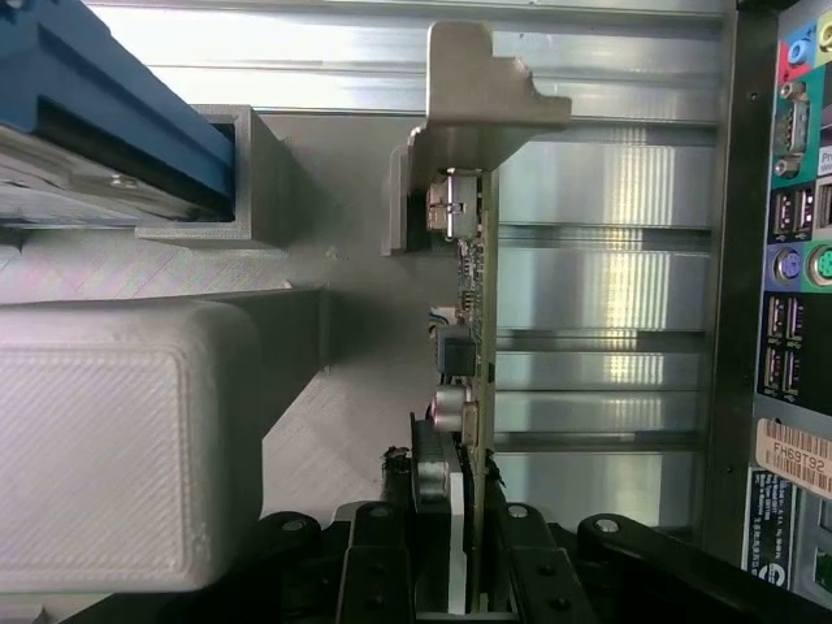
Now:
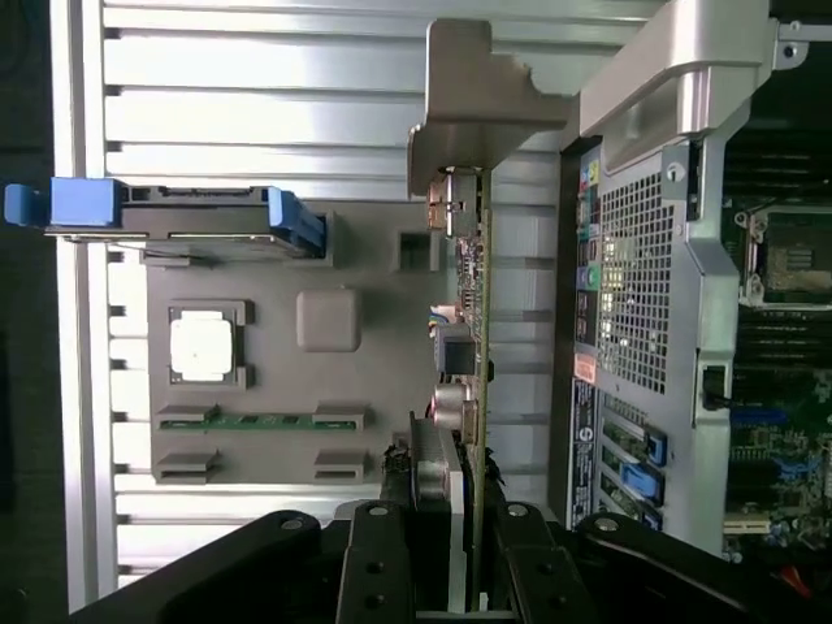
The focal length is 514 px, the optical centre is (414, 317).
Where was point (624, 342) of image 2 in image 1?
out of view
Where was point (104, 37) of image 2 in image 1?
out of view
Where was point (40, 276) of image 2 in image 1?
out of view
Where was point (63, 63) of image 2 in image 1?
out of view
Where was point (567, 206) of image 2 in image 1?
[747, 121]
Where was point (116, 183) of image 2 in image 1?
out of view
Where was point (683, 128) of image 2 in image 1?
out of view
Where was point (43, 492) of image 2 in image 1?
out of view
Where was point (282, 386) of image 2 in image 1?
hidden
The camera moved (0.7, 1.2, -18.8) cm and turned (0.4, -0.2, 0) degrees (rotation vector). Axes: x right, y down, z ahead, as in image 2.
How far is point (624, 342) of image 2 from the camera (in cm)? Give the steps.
Match in image 1: out of view, so can't triangulate
Depth ≈ 29.3 cm
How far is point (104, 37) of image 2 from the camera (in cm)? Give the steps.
Match in image 1: out of view, so can't triangulate
Depth ≈ 36.7 cm
